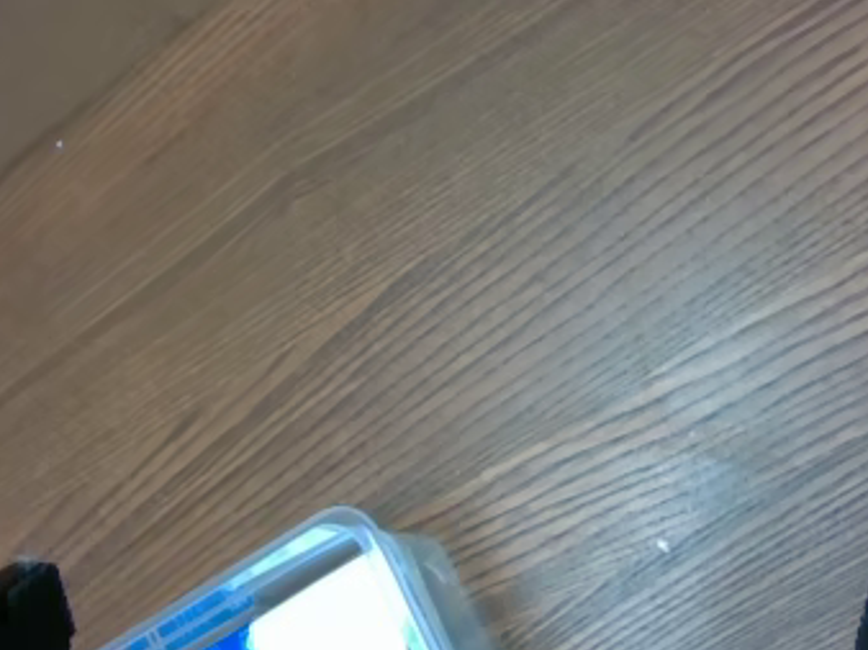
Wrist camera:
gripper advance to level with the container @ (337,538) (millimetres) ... 232
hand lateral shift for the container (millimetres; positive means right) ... -54
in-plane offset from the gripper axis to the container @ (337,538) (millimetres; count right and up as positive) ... -54, -185
